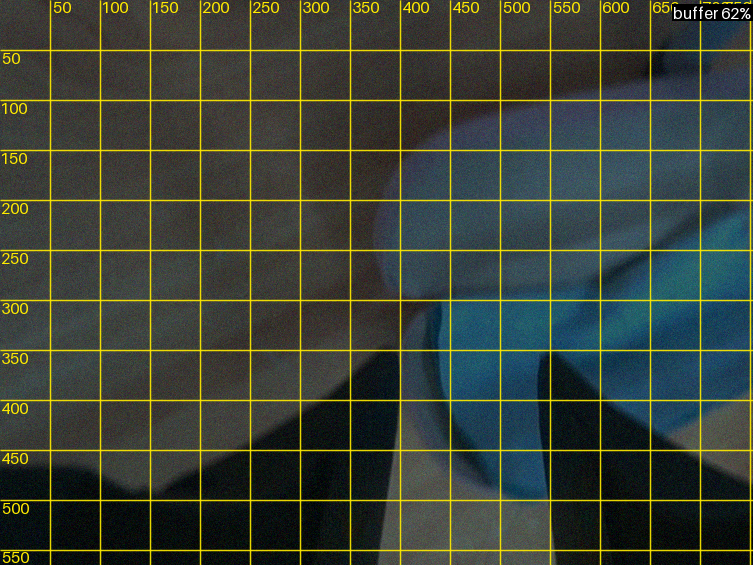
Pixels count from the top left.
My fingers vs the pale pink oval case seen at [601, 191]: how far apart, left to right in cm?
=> 4.2 cm right
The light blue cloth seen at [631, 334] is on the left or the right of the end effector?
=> right
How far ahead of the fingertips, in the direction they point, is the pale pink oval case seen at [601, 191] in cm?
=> about 7.5 cm
